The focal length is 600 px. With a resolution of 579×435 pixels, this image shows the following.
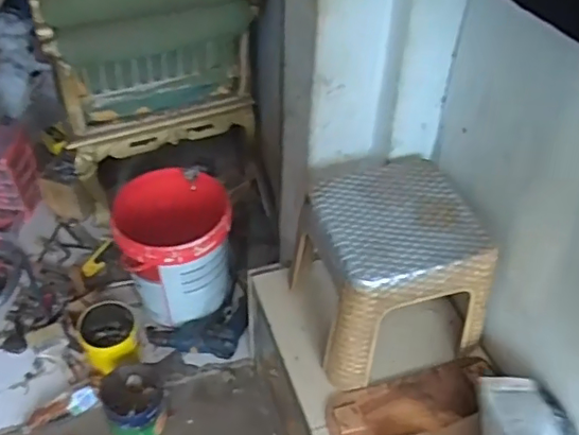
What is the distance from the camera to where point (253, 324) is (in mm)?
1538

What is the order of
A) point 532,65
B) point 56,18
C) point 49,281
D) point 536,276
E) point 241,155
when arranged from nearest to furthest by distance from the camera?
point 532,65 → point 536,276 → point 56,18 → point 49,281 → point 241,155

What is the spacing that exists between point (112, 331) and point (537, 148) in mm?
1192

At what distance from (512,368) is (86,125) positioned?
1288 mm

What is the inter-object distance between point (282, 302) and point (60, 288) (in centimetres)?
83.6

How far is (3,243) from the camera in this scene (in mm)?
1855

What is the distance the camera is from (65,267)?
5.897ft

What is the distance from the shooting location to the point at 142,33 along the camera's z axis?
1.636 meters

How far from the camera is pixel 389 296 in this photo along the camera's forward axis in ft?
3.310

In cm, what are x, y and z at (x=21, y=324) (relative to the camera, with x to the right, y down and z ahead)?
(-77.6, 30.9, 170.1)

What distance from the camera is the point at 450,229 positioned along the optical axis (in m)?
1.061

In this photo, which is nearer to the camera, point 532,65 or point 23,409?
point 532,65

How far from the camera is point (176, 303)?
1.607 meters

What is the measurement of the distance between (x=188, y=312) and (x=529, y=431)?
0.926m

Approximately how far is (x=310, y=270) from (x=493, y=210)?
40.0 cm

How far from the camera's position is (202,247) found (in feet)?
4.864

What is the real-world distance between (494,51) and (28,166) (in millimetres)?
1577

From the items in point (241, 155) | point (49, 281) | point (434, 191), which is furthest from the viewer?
point (241, 155)

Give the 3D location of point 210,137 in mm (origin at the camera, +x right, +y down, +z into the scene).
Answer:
(-254, -257, 1917)

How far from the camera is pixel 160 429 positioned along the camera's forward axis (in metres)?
1.482

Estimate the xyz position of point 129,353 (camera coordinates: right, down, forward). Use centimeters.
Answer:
(-41.7, 35.6, 154.0)

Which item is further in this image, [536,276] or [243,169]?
[243,169]
